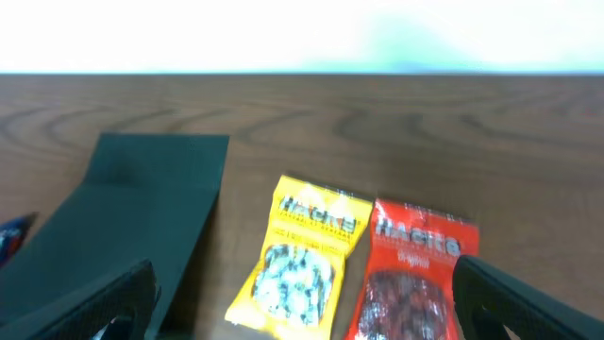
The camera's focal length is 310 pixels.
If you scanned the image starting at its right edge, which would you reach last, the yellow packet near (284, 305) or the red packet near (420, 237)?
the yellow packet
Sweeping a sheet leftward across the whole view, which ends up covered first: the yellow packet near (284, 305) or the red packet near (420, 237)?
the red packet
